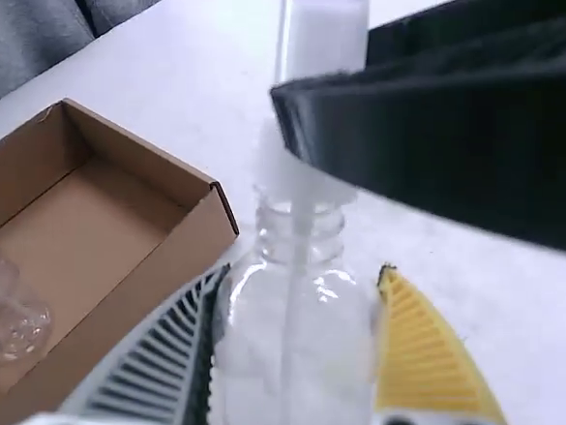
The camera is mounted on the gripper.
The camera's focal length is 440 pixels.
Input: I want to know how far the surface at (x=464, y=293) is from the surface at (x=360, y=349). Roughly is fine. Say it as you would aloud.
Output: one hundred fifty millimetres
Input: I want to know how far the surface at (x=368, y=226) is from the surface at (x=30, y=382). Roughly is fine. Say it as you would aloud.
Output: one hundred ninety-four millimetres
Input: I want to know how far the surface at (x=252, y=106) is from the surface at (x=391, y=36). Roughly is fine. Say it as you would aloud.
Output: two hundred eighty millimetres
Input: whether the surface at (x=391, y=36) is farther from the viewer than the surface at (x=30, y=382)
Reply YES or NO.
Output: NO
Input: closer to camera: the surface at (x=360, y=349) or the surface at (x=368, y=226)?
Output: the surface at (x=360, y=349)
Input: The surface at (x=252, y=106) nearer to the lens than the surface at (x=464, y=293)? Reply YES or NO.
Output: NO
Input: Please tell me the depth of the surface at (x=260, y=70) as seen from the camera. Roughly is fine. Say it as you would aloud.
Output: four hundred three millimetres
